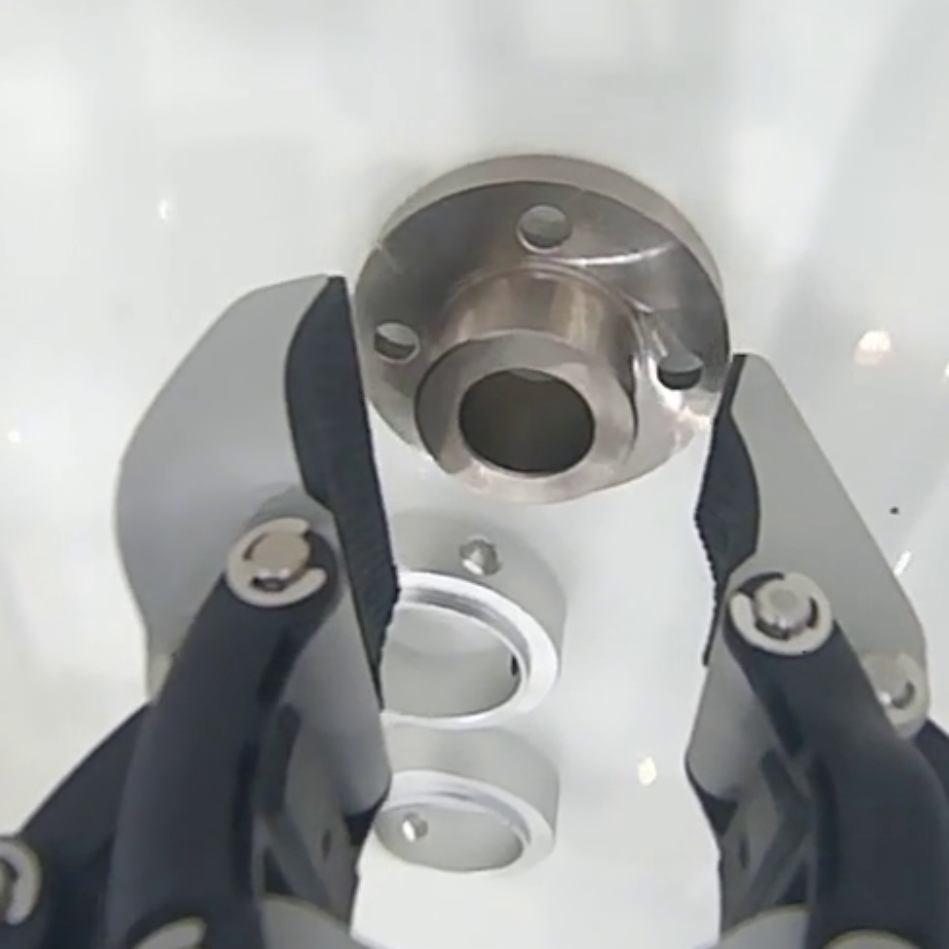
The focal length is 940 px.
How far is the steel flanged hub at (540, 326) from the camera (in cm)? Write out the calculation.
Real size ≈ 4.8 cm
Edges: (509, 157), (573, 498)
Size in the image = √((573 - 509)² + (498 - 157)²) = 347 px
Distance from the camera = focal length × real size / size in the image = 940 × 4.8 / 347 = 13.0 cm
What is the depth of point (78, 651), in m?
0.21
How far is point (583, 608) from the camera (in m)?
0.18
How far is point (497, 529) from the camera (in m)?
0.17
